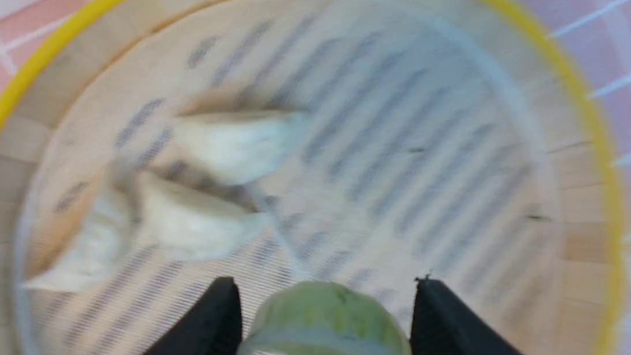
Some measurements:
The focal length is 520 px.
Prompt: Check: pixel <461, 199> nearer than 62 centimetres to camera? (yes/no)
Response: Yes.

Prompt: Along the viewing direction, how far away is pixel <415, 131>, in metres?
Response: 0.255 metres.

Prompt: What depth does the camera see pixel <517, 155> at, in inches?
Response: 10.4 inches.

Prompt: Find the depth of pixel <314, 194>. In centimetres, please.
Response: 24.1 centimetres.

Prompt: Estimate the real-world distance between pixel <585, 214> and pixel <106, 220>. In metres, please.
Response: 0.231 metres.

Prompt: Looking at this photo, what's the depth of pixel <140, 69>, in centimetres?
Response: 23.4 centimetres.

